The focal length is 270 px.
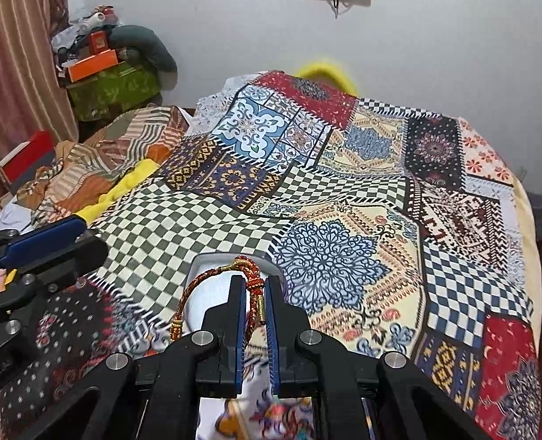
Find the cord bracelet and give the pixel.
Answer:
(255,285)

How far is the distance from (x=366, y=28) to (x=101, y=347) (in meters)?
1.392

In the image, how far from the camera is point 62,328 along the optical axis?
22.9 centimetres

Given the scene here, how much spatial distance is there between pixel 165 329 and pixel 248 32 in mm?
1409

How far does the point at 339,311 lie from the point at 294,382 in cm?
18.3

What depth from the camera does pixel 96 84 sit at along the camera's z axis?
1.128m

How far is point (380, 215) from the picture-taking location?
0.329 metres

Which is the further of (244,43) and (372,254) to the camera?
(244,43)

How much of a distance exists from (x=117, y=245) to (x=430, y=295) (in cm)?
37.2

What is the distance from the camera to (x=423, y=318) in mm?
212

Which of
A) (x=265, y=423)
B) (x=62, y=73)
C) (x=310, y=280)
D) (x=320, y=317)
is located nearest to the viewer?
(x=265, y=423)

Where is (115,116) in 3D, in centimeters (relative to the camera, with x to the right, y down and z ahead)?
(-70.8, -48.2, 104.5)

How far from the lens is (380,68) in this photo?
1.075 m

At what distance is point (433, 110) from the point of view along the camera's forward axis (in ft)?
3.613

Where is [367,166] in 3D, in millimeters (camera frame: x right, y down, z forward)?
(189, -104, 501)

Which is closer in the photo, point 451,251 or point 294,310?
point 294,310

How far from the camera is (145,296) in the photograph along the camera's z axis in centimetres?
27.7

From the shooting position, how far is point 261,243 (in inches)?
12.32
